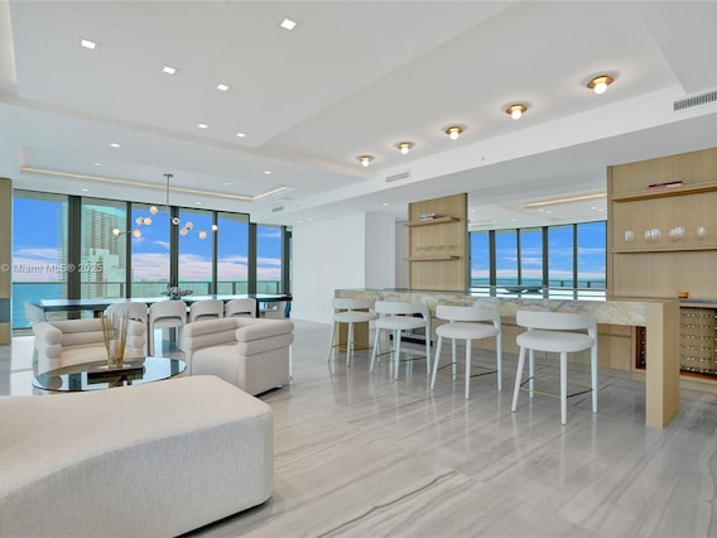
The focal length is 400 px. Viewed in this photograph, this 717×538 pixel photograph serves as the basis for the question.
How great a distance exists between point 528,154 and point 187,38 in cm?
365

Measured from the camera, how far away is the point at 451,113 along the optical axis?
4205 mm

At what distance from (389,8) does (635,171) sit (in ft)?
13.0

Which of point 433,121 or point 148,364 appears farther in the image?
point 433,121

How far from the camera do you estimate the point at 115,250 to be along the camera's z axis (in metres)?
8.23

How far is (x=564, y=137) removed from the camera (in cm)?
433

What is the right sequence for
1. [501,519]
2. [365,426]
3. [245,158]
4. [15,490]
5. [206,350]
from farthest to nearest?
[245,158] > [206,350] > [365,426] > [501,519] > [15,490]

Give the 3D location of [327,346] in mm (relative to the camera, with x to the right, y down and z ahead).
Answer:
(-497, 1224, 6318)

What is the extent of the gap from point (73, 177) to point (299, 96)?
5.17 metres

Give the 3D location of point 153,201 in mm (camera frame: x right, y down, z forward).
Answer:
(-4356, -1429, 8364)

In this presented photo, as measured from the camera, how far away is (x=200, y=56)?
2840 mm

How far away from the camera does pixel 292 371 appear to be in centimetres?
463

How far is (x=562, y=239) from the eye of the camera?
11.4 m

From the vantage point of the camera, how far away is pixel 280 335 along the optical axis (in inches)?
153

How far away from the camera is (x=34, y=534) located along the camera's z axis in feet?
4.02

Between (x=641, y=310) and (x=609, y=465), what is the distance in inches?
53.3

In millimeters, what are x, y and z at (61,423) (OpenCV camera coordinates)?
(-1185, 616, 1558)

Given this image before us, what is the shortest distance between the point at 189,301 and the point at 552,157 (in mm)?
5065

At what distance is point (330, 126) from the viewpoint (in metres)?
4.57

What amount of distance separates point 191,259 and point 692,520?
9271 millimetres

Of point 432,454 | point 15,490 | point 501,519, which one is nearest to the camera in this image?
point 15,490

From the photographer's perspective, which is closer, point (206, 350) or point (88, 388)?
point (88, 388)

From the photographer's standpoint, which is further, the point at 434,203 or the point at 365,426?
the point at 434,203
